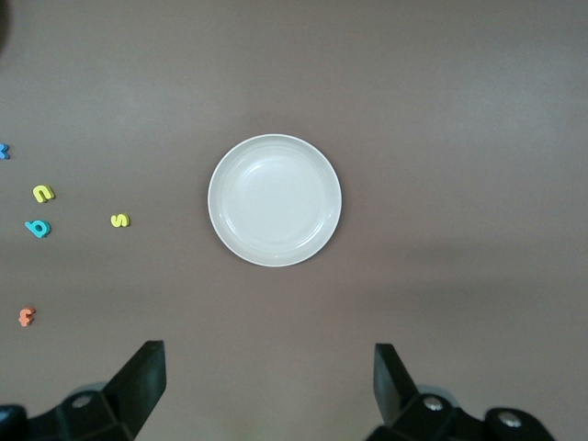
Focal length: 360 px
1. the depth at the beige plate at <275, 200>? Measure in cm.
54.5 cm
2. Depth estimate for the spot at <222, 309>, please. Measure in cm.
58.2 cm
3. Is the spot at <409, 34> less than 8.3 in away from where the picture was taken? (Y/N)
N
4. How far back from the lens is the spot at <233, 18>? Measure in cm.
50.7 cm
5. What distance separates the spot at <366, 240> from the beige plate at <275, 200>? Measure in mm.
155 mm
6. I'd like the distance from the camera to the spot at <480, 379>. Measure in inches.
23.6 in
